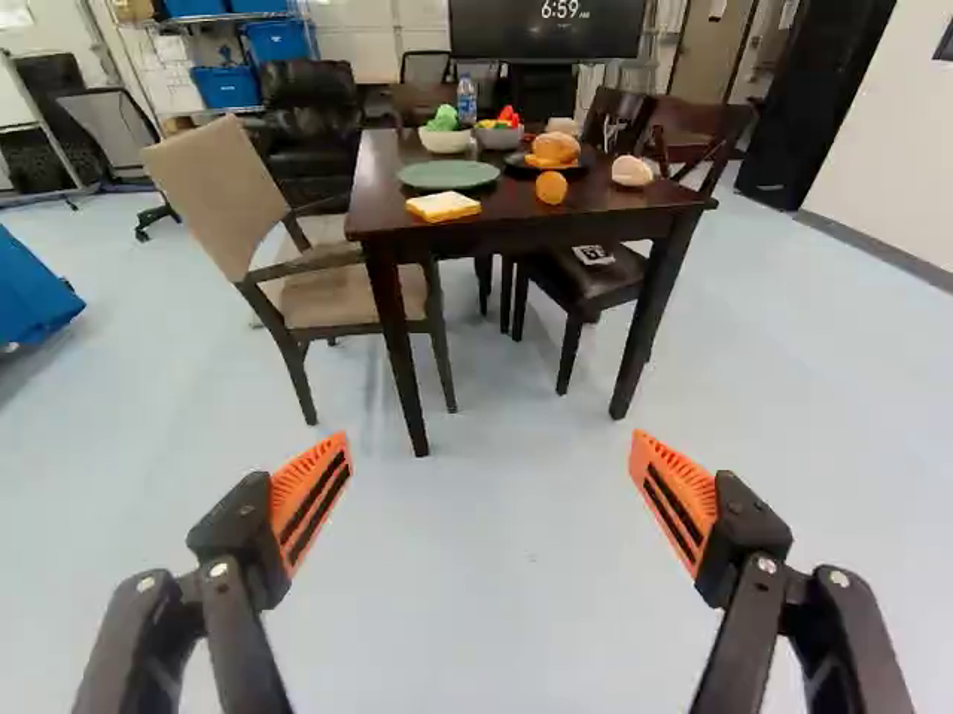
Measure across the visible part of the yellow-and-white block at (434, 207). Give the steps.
Actual size ≈ 12.7 cm
Edges: (411, 212), (476, 200)
Apparent size = sqrt((476 - 411)^2 + (212 - 200)^2) = 66 px
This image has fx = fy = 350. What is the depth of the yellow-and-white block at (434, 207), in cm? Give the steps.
Depth = focal length * actual size / apparent size = 350 * 12.7 / 66 = 67.3 cm
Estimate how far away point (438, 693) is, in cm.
71.6
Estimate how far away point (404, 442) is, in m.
1.160
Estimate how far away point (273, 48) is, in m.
2.734
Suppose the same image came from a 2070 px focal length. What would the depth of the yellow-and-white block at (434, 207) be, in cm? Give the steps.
Depth = focal length * actual size / apparent size = 2070 * 12.7 / 66 = 398.3 cm
